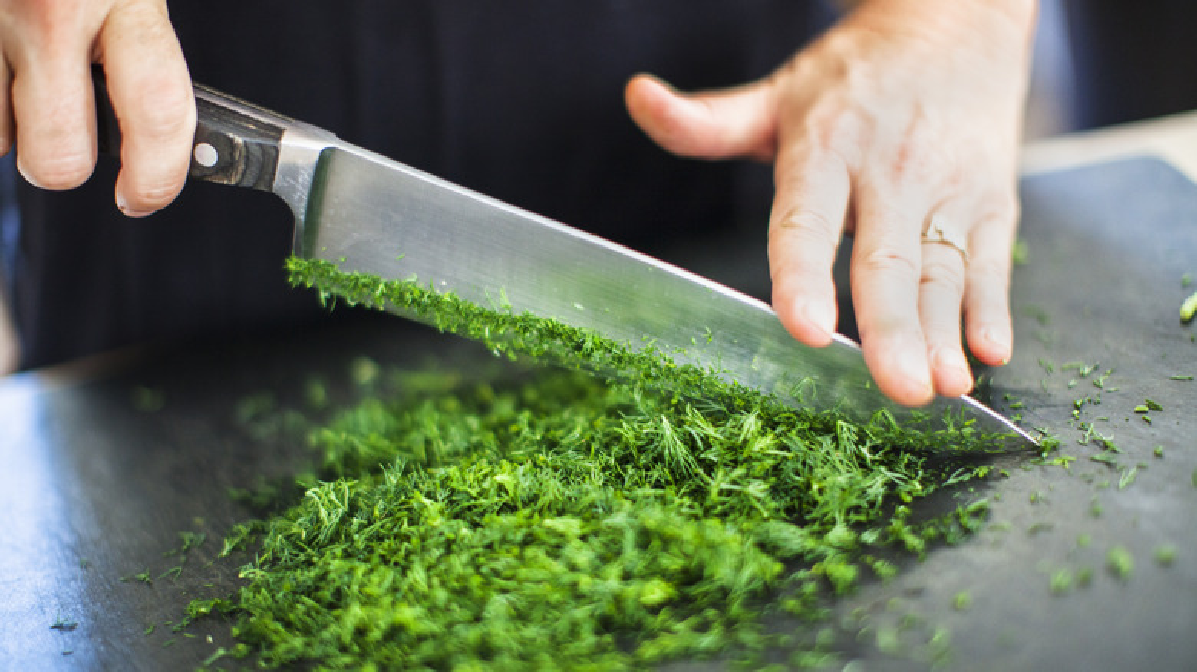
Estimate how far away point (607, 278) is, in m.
0.672
